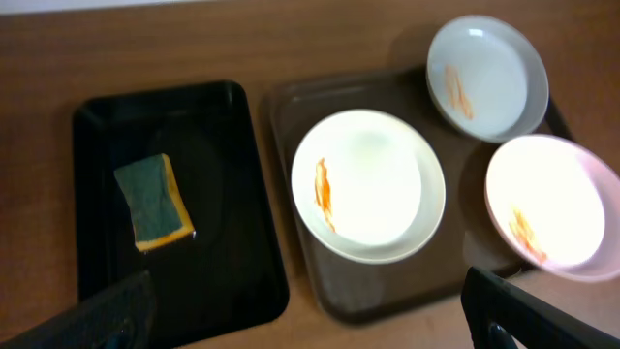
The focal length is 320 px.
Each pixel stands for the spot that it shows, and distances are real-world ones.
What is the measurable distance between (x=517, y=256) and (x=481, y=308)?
14.91 inches

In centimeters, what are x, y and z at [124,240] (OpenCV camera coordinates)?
(-20.2, 7.1, 33.8)

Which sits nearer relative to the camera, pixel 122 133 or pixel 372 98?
pixel 122 133

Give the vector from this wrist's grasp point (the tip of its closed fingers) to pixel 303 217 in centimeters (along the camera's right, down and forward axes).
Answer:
(-0.7, 1.3, 25.5)

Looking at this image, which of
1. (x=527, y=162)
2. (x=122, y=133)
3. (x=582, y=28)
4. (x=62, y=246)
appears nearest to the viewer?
(x=62, y=246)

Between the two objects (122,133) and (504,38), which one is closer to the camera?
(122,133)

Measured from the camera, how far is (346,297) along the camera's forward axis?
350 millimetres

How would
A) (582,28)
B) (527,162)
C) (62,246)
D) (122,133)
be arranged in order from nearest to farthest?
1. (62,246)
2. (122,133)
3. (527,162)
4. (582,28)

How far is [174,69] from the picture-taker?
0.42 m

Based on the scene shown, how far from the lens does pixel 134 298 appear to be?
85 mm

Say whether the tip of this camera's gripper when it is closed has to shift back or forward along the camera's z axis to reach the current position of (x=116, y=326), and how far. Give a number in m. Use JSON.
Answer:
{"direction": "back", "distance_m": 0.018}

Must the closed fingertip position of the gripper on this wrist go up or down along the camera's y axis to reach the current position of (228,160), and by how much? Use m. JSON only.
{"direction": "up", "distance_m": 0.052}

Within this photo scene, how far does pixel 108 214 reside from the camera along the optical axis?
0.34 m

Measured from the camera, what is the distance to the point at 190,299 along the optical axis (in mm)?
329

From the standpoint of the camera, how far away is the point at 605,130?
0.47 meters

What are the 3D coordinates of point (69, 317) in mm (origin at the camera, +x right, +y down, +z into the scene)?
(-51, 30, 66)

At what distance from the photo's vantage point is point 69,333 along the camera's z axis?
0.206ft

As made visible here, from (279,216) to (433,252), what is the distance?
191 millimetres

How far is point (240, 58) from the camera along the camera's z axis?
43.4 centimetres

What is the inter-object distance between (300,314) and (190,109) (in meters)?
0.28

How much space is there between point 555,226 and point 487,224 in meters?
0.09

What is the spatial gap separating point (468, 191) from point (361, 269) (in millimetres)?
179

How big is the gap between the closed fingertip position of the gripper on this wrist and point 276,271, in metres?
0.26

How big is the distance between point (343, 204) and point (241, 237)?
0.412 ft

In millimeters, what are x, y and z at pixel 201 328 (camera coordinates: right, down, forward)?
(-112, 157, 322)

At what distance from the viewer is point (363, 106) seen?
431 mm
